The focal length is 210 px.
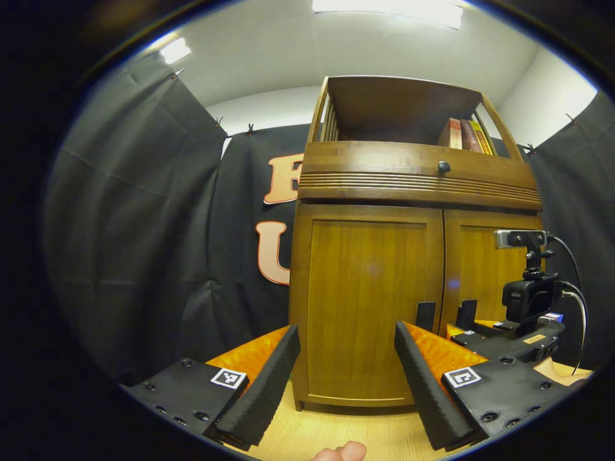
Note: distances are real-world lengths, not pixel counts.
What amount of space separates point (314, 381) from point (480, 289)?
0.400 metres

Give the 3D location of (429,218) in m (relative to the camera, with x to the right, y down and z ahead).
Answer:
(0.221, -0.027, 0.326)

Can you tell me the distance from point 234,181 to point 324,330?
1012mm

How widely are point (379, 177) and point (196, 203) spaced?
0.910 meters

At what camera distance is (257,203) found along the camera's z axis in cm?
103.8

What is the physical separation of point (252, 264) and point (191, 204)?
46.6 centimetres

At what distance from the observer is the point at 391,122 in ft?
2.381

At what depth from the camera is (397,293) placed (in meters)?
0.319

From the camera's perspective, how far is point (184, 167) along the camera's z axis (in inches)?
33.48

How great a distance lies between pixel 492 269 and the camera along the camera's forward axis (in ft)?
0.885

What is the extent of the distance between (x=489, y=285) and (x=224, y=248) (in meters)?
1.062

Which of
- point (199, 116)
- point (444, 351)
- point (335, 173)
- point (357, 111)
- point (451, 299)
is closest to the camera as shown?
point (444, 351)

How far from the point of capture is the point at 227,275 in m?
0.980

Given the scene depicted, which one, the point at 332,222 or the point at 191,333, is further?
the point at 191,333

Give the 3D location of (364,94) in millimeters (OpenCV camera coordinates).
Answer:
(186, -599, 604)

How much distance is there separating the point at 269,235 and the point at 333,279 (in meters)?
0.654

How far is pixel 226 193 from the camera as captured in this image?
1050 mm

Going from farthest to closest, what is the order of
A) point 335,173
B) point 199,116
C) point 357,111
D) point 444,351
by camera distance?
1. point 199,116
2. point 357,111
3. point 335,173
4. point 444,351

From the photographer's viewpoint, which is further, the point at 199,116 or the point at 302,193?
the point at 199,116

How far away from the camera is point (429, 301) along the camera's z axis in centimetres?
29.6

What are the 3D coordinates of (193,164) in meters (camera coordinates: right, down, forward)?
(-0.617, -0.386, 0.907)

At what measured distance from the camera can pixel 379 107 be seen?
654 mm

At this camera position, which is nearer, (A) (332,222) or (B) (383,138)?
(A) (332,222)
